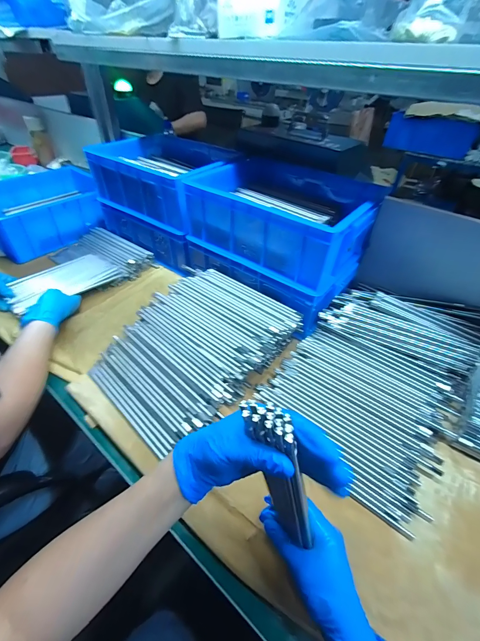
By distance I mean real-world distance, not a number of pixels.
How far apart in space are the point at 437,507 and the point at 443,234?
21.27 inches

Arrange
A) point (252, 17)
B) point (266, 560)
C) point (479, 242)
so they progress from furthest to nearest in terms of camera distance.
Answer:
point (479, 242) > point (252, 17) > point (266, 560)

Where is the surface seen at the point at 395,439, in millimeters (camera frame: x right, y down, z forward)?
(234, 178, 448)

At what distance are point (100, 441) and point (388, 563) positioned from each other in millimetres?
411

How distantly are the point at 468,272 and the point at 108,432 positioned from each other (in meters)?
0.76

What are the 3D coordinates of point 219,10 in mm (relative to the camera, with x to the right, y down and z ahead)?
(-35, -534, 505)

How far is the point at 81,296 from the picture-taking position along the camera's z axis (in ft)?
2.17

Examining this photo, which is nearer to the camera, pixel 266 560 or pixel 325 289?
pixel 266 560

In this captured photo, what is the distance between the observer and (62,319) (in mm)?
585

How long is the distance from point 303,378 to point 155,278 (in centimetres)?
44.5

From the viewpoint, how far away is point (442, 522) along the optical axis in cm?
38.0

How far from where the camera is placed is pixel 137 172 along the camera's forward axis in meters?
0.66

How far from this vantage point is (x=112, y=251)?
2.618ft

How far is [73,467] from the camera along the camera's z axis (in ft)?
2.12

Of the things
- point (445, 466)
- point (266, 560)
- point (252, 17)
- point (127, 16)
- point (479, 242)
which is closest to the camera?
point (266, 560)

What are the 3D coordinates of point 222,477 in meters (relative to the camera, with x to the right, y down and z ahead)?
(-0.017, 0.150, 0.283)

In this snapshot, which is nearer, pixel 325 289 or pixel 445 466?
pixel 445 466

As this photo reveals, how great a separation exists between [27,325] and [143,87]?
1.56 m

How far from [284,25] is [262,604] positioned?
804 millimetres

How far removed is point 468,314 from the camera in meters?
0.58

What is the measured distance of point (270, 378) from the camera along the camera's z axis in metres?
0.54

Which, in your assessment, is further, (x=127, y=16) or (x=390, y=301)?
(x=127, y=16)

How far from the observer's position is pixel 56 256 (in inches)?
32.37
